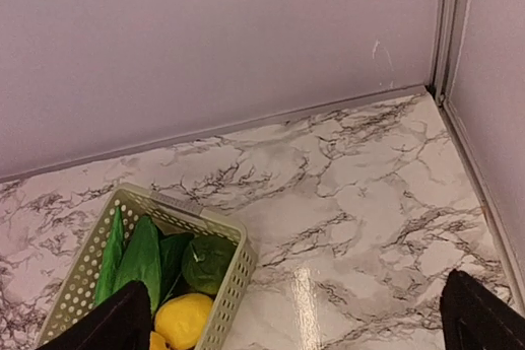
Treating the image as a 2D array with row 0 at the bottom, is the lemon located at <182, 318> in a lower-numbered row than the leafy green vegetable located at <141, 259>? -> yes
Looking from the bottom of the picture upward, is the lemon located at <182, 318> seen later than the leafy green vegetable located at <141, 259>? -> no
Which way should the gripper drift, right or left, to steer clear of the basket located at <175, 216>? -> right
